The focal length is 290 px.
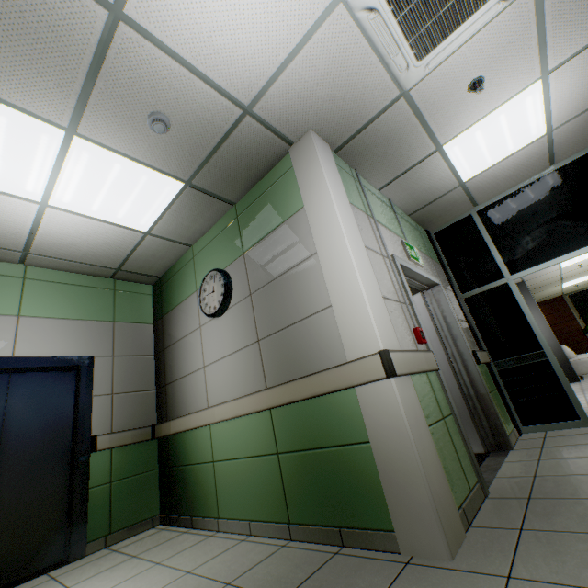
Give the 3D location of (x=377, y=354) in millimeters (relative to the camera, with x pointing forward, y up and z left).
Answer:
(1985, -406, -561)

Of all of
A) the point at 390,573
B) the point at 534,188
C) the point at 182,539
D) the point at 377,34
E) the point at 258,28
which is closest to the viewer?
the point at 390,573

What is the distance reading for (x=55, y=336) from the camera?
3633mm

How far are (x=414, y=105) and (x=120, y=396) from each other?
478 cm

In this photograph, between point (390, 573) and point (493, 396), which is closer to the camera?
point (390, 573)

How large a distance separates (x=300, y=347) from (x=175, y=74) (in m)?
2.27

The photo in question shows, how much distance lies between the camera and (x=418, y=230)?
15.4ft

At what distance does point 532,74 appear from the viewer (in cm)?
275

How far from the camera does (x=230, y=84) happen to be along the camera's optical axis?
89.4 inches

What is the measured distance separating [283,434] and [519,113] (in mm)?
4053

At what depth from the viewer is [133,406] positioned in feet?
12.9

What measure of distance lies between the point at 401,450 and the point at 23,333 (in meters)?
4.17

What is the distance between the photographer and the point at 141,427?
3.86m

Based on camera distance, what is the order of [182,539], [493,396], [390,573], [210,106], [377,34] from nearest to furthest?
[390,573], [377,34], [210,106], [182,539], [493,396]

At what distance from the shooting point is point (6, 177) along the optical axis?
258 centimetres

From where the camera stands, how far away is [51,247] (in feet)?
11.5

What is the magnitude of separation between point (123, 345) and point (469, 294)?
5240mm

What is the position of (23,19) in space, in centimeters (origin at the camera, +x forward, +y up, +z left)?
(171, 159, 157)

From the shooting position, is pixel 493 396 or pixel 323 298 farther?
pixel 493 396

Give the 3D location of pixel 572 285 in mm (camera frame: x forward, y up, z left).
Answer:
(12148, 361, -11522)

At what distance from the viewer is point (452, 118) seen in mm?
3021

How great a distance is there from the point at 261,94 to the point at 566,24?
2.54 meters

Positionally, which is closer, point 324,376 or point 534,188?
point 324,376
